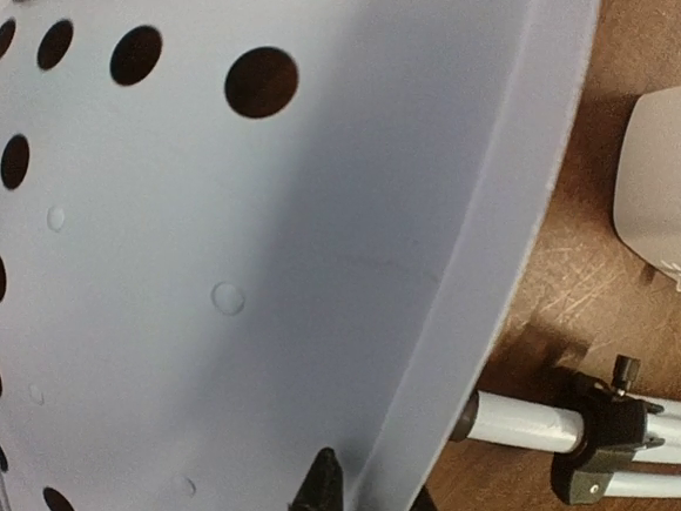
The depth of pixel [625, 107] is 0.160 metres.
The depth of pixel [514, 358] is 0.167 metres.
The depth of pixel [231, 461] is 0.097 metres.
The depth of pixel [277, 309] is 0.094 metres.
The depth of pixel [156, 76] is 0.095 metres.
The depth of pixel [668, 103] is 0.133 metres.
